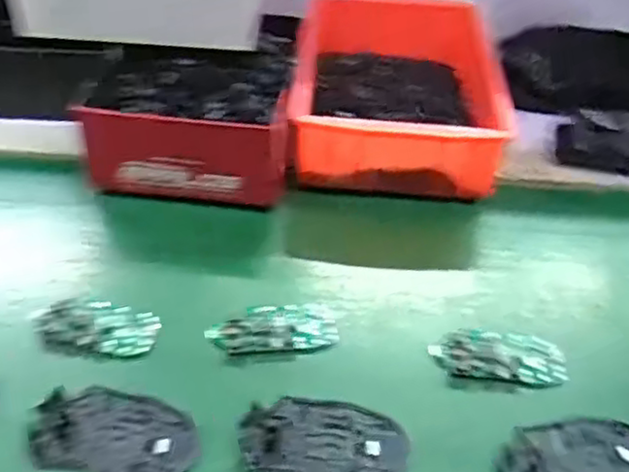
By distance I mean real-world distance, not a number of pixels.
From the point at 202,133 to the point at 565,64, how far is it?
20.00 inches

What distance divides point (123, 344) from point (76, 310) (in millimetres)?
55

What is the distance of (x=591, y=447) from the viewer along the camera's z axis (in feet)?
1.688

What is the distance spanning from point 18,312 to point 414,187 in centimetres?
38.2

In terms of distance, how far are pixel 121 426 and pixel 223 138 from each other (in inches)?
10.76

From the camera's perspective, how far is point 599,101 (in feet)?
2.848

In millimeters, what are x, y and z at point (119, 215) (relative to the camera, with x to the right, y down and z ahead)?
(-187, -20, 672)

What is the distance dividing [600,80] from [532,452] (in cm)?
53.9

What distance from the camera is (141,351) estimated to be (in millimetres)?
555

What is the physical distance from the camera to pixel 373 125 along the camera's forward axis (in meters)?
0.661

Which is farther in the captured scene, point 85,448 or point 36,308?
point 36,308

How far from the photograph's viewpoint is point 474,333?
56.7cm

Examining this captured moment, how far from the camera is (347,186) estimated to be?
0.709 metres

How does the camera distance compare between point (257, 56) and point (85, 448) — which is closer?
point (85, 448)

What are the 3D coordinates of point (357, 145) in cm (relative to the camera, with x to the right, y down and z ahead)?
(4.1, -8.7, 67.1)

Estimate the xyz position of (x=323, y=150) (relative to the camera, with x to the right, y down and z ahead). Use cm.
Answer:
(0.9, -8.3, 67.7)

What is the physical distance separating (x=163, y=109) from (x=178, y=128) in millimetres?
108

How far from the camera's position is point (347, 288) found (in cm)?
61.6

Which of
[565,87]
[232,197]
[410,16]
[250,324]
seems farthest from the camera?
[565,87]

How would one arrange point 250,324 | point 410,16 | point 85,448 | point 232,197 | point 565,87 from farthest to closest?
point 565,87 → point 410,16 → point 232,197 → point 250,324 → point 85,448

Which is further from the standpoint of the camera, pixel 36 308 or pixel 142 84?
pixel 142 84

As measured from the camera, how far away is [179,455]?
1.614 ft

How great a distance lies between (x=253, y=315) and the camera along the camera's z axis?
0.581 m
